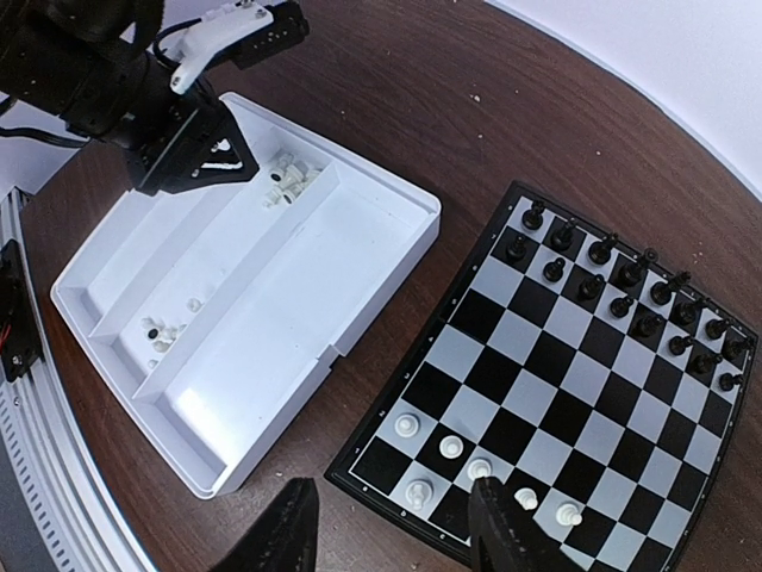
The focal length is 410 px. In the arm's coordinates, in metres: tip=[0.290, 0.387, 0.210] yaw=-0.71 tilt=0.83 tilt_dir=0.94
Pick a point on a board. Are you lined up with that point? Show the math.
Board: at (584, 411)
Spot straight below the gripper: (415, 467)
Offset right in the image ≈ 0.124 m
Offset up in the image ≈ 0.030 m
Image right, in the arm's axes = (cos(yaw), sin(yaw)) = (cos(-0.71), sin(-0.71)) = (0.758, -0.652)
Image up, in the arm's axes = (-sin(yaw), cos(yaw)) = (0.652, 0.758)
Move = offset right * image right + offset up * image up = 0.124 * (0.758, -0.652) + 0.030 * (0.652, 0.758) = (0.114, -0.058) m
New position = tip + move = (0.290, 0.387) + (0.114, -0.058) = (0.404, 0.329) m
Distance to move = sqrt(0.114^2 + (-0.058)^2) = 0.128 m
Lined up (within 0.02 m)? 0.128 >= 0.02, so no
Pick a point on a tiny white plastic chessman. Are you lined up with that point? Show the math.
Tiny white plastic chessman: at (406, 426)
Spot straight below the gripper: (415, 467)
Offset right in the image ≈ -0.005 m
Offset up in the image ≈ 0.029 m
Image right, in the arm's axes = (cos(yaw), sin(yaw)) = (cos(-0.71), sin(-0.71)) = (0.758, -0.652)
Image up, in the arm's axes = (-sin(yaw), cos(yaw)) = (0.652, 0.758)
Move = offset right * image right + offset up * image up = -0.005 * (0.758, -0.652) + 0.029 * (0.652, 0.758) = (0.015, 0.025) m
New position = tip + move = (0.290, 0.387) + (0.015, 0.025) = (0.305, 0.412) m
Distance to move = sqrt(0.015^2 + 0.025^2) = 0.029 m
Lined up (within 0.02 m)? 0.029 >= 0.02, so no
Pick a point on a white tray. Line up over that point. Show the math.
White tray: at (294, 279)
Spot straight below the gripper: (415, 467)
Offset right in the image ≈ -0.095 m
Offset up in the image ≈ 0.147 m
Image right, in the arm's axes = (cos(yaw), sin(yaw)) = (cos(-0.71), sin(-0.71)) = (0.758, -0.652)
Image up, in the arm's axes = (-sin(yaw), cos(yaw)) = (0.652, 0.758)
Move = offset right * image right + offset up * image up = -0.095 * (0.758, -0.652) + 0.147 * (0.652, 0.758) = (0.024, 0.173) m
New position = tip + move = (0.290, 0.387) + (0.024, 0.173) = (0.314, 0.560) m
Distance to move = sqrt(0.024^2 + 0.173^2) = 0.175 m
Lined up to begin with (within 0.02 m)? 0.175 >= 0.02, so no
